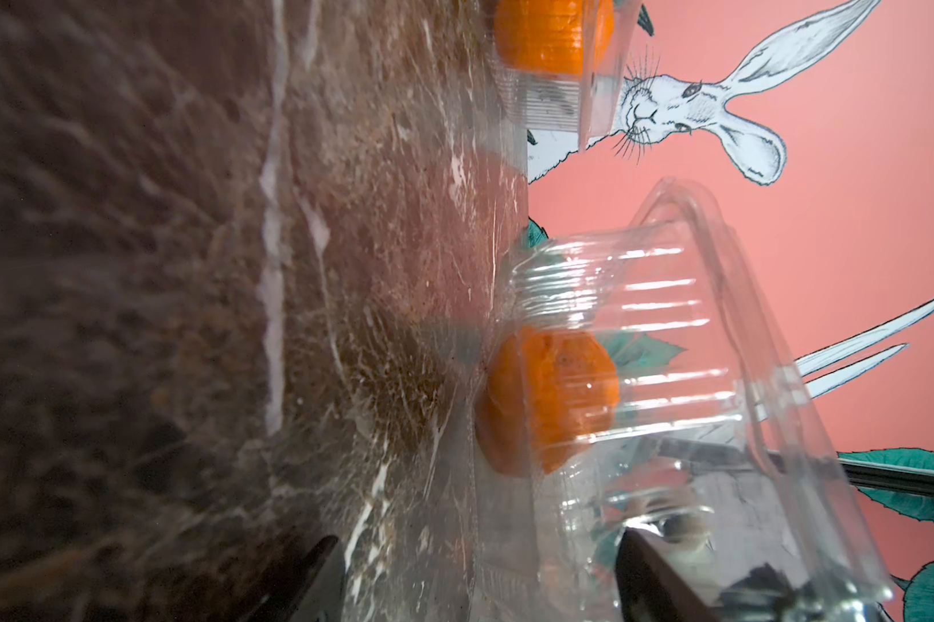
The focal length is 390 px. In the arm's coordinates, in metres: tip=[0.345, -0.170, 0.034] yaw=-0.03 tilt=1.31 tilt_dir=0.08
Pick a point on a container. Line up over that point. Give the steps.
Container: pixel (556, 34)
Going straight down, the gripper lands at: (348, 521)
Gap right in the picture ≈ 0.195 m
Gap up in the picture ≈ 0.152 m
Picture right, in the arm's axes = (cos(yaw), sin(yaw)) = (cos(-0.03), sin(-0.03)) = (1.000, -0.030)
Picture up, in the arm's axes = (-sin(yaw), cos(yaw)) = (0.030, 1.000)
Move = gap right × picture right + gap up × picture up = 0.195 × (1.000, -0.030) + 0.152 × (0.030, 1.000) = (0.200, 0.146) m
New position = tip + move = (0.345, -0.170) + (0.200, 0.146) = (0.545, -0.024) m
Length of the move = √(0.200² + 0.146²) = 0.248 m
Lined up before moving (within 0.02 m)? 0.248 ≥ 0.02, so no
